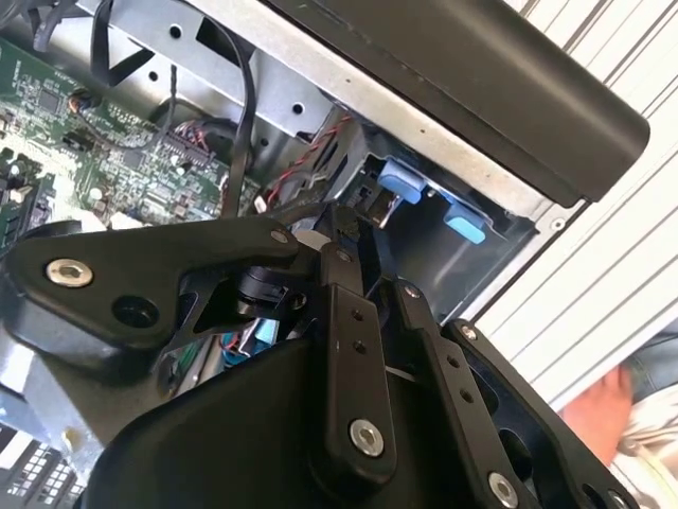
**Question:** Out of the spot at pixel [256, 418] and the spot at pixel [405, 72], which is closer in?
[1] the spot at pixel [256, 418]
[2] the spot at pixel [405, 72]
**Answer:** 1

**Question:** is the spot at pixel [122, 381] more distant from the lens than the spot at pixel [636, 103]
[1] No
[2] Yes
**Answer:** 1

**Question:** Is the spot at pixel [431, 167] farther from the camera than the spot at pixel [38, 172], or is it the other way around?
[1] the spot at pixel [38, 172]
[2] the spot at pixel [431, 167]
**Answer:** 1

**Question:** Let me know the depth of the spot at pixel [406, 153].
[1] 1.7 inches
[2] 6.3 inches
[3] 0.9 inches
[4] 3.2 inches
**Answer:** 2

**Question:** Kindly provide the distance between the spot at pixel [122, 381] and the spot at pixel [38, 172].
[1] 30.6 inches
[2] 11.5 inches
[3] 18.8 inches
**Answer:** 2

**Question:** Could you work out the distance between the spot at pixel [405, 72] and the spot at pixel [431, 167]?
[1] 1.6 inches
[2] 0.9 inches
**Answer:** 1

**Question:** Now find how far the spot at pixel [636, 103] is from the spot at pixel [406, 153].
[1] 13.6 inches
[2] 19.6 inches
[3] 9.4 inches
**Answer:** 3

